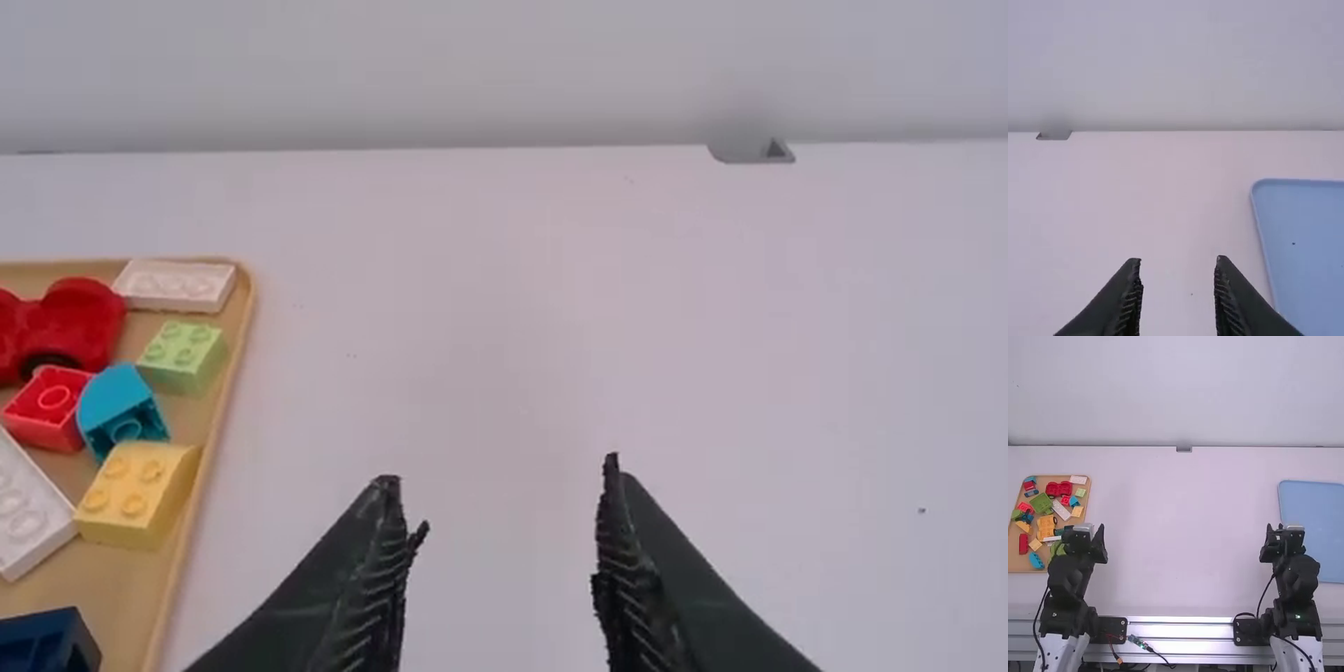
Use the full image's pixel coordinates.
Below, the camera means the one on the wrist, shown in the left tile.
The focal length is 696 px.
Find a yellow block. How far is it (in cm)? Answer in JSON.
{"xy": [135, 493], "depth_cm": 28.4}
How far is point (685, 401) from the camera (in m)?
0.357
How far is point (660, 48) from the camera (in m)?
0.544
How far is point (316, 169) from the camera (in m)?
0.528
